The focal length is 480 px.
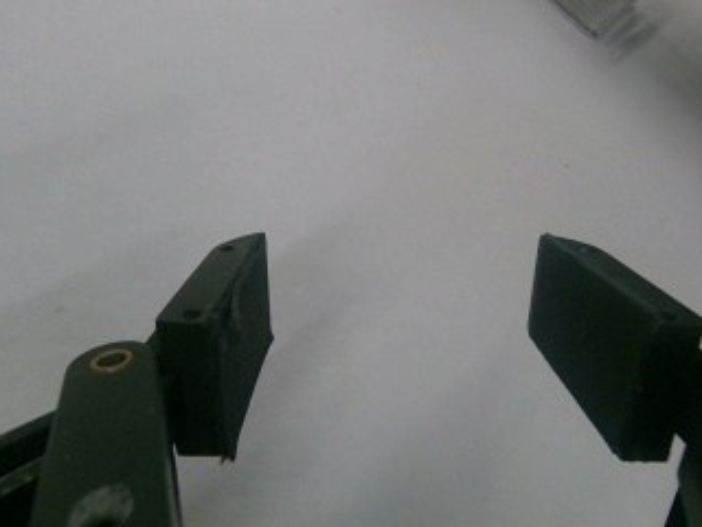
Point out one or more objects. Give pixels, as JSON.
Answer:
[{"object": "clear tray", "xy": [606, 18]}]

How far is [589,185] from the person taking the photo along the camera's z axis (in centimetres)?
24.5

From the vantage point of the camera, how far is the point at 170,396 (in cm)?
7.1

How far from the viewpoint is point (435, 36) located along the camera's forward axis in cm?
25.5

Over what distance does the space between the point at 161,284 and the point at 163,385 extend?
0.09 metres

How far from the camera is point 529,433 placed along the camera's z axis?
0.557ft

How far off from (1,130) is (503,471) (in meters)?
0.20

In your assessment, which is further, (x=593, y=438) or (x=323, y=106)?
(x=323, y=106)

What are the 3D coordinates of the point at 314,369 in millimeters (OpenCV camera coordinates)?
(-12, 34, 153)

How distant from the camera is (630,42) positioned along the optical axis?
33.0 centimetres

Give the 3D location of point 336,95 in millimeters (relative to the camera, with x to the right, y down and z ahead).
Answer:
(-6, -74, 210)

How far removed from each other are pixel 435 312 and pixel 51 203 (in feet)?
0.44

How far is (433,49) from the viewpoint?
249mm

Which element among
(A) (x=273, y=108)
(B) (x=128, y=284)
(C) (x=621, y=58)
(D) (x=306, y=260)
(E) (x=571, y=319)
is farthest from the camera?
(C) (x=621, y=58)

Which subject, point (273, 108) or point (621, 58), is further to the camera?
point (621, 58)

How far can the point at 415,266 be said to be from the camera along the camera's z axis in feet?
0.61

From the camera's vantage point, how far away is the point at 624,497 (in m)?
0.17

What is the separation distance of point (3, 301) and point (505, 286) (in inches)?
6.80
